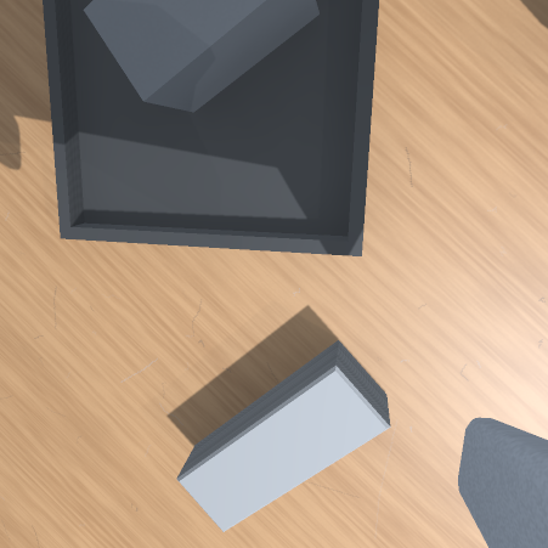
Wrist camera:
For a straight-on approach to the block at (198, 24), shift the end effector 0.6 cm left and 8.4 cm up.
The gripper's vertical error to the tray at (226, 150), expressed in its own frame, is 5.6 cm up.
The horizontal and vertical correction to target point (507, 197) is 8.3 cm right and 4.2 cm up.
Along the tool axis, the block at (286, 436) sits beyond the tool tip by 5.6 cm.
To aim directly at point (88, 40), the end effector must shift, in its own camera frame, up.
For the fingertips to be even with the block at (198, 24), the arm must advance 4.0 cm.
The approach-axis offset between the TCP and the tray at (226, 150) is 7.9 cm.
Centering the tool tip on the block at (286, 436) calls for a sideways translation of 1.9 cm right.
